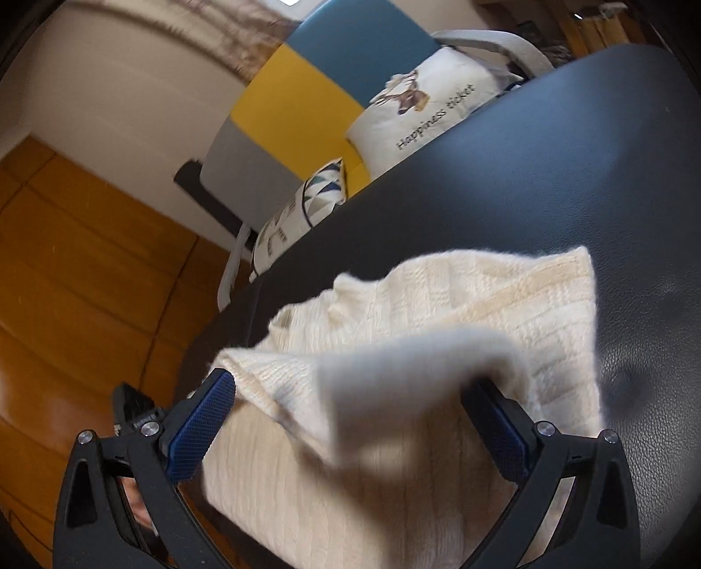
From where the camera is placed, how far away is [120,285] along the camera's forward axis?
104.5cm

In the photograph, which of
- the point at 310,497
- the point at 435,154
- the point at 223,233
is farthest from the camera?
the point at 223,233

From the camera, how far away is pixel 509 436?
0.067 metres

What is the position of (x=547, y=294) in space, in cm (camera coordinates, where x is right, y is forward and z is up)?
(10.3, 11.5, -0.4)

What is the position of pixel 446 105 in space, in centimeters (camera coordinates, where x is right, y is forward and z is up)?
(24.7, 55.9, 45.8)

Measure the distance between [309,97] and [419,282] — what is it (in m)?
0.892

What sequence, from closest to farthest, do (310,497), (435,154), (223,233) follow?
(310,497) < (435,154) < (223,233)

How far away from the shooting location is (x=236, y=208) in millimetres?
1150

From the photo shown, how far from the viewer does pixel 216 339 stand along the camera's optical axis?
0.681m

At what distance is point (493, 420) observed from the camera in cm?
7.8

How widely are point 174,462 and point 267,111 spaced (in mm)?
1068

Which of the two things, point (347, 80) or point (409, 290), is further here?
point (347, 80)

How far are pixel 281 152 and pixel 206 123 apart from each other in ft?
1.754

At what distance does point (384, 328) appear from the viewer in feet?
0.694

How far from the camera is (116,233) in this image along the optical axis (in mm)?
1114

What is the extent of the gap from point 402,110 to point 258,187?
679 mm

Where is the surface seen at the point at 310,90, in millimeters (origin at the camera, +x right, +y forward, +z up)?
(-134, 767, 674)

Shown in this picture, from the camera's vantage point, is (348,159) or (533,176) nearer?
(533,176)

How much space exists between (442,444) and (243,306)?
56.5 centimetres

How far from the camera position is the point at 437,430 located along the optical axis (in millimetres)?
129

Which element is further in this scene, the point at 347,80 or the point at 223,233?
the point at 223,233

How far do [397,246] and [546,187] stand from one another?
162mm

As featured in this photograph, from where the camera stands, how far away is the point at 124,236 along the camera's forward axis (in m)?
1.151
